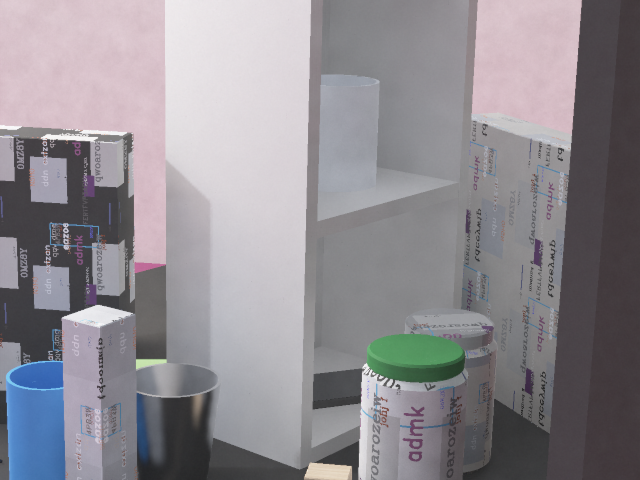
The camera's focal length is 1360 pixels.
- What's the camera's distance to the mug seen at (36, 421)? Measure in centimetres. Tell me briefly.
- The mug seen at (36, 421) sits 111.9 cm from the camera.
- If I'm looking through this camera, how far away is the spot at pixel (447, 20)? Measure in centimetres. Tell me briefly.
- From where the picture was taken, the spot at pixel (447, 20) is about 131.8 cm away.
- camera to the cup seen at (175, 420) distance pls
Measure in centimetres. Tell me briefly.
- The estimated depth of the cup seen at (175, 420) from the camera is 113.9 cm.
